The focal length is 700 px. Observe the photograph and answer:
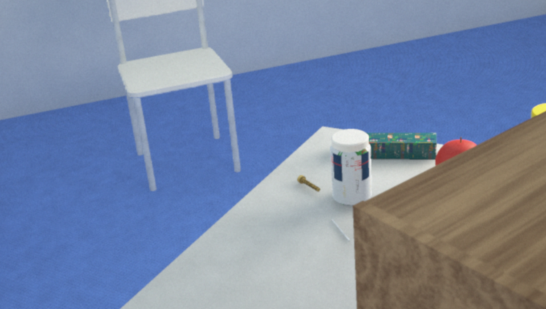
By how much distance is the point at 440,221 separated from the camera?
1.050ft

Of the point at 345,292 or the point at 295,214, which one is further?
the point at 295,214

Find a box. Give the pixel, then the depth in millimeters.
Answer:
(402, 145), 1321 millimeters

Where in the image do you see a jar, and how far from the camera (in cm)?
(351,167), 115.9 cm

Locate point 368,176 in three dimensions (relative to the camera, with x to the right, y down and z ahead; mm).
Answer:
(160, 38, 1181)

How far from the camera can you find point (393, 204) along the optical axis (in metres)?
0.337

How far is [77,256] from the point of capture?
2.580m

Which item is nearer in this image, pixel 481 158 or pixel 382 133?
pixel 481 158

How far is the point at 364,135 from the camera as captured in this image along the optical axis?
1.170 metres

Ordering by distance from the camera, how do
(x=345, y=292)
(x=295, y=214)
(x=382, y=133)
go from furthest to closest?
(x=382, y=133), (x=295, y=214), (x=345, y=292)

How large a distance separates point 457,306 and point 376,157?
1.050 m

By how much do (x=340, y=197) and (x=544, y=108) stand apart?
0.359 meters

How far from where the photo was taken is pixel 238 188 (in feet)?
9.662

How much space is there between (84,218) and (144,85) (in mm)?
595

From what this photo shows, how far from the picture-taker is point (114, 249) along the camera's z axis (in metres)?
2.604

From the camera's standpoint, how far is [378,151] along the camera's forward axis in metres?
1.336

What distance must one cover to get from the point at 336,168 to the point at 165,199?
183.2 centimetres

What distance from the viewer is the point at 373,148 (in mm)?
1335

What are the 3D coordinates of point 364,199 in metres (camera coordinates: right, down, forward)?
(0.155, 0.076, 1.192)
